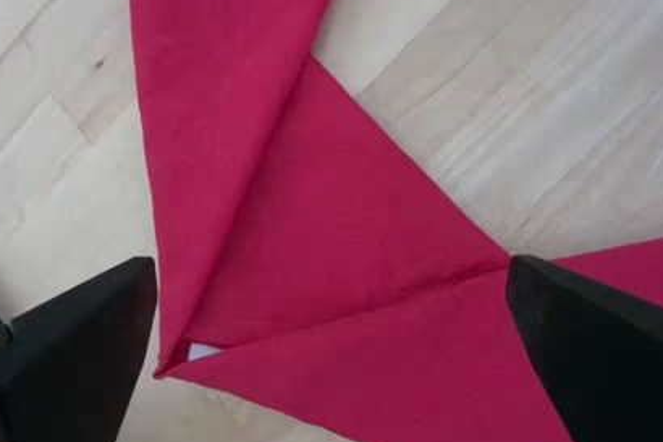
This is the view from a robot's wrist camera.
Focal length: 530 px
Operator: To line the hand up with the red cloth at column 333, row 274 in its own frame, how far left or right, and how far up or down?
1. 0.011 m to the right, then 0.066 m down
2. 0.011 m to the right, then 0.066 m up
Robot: 1
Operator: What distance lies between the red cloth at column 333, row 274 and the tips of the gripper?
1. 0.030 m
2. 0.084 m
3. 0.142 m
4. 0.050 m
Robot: 3
